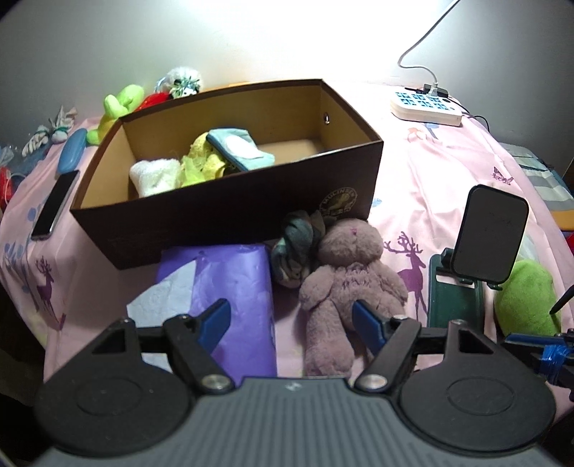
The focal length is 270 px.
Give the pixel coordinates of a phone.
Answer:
(54, 205)

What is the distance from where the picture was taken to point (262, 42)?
51.7cm

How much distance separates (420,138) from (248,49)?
0.45 meters

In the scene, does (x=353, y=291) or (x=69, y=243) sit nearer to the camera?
(x=353, y=291)

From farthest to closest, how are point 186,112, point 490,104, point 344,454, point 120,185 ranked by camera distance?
1. point 490,104
2. point 186,112
3. point 120,185
4. point 344,454

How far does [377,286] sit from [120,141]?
39.2 cm

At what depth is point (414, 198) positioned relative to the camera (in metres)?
0.34

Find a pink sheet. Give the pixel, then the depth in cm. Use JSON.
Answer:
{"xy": [423, 172], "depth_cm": 37.4}

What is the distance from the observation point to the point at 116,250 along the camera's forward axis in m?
0.25

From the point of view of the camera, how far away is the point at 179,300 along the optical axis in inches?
7.15

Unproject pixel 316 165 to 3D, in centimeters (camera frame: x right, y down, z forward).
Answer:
(1.8, -6.3, 22.6)

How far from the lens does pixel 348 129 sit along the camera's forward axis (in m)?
0.31

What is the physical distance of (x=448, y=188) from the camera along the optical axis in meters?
0.35

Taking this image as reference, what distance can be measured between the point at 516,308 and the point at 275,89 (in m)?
0.41

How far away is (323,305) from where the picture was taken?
221mm

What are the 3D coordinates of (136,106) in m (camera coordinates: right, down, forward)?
(-0.398, -0.328, 0.521)

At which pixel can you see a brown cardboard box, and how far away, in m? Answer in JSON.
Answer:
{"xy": [222, 216], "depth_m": 0.240}

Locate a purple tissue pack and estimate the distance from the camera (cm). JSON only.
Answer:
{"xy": [230, 287], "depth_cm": 19.5}

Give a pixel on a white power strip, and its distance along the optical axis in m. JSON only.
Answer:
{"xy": [427, 108], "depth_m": 0.469}

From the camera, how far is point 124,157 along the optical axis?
0.33 m

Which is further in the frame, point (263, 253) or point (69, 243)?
point (69, 243)

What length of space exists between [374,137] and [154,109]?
0.31m
